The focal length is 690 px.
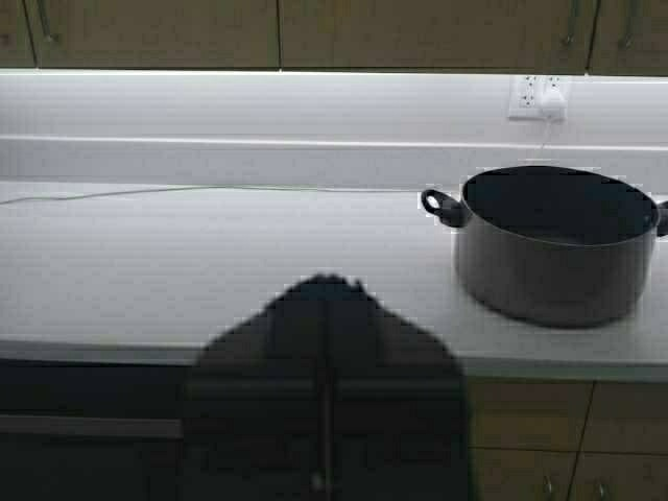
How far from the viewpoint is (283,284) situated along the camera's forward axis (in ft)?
3.21

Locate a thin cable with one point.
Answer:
(157, 190)

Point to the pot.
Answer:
(552, 252)
